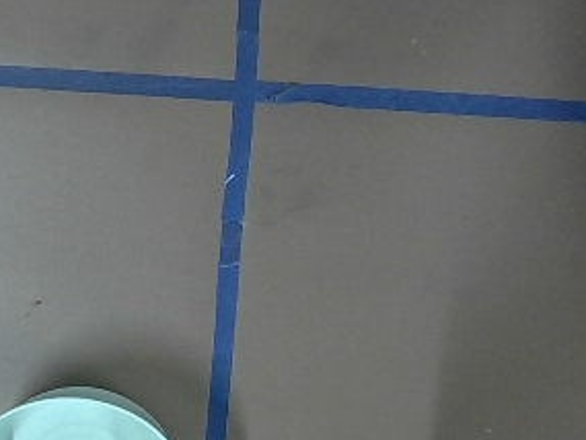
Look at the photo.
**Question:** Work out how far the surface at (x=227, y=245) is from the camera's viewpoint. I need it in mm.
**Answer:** about 464 millimeters

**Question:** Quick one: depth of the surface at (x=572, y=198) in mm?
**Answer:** about 477 millimeters

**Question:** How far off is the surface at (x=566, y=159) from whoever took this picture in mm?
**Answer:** about 473 millimeters

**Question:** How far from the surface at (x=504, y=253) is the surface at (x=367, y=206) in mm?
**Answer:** about 71 millimeters

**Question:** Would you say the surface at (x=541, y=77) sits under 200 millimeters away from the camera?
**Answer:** no

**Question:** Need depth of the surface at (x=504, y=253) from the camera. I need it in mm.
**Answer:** about 479 millimeters

